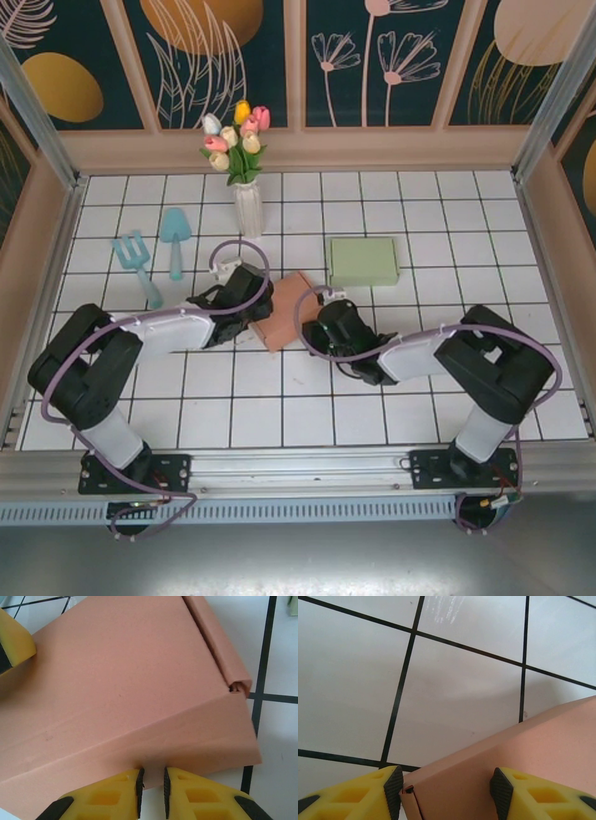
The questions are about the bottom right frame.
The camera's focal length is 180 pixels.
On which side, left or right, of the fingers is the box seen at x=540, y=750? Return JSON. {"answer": "right"}
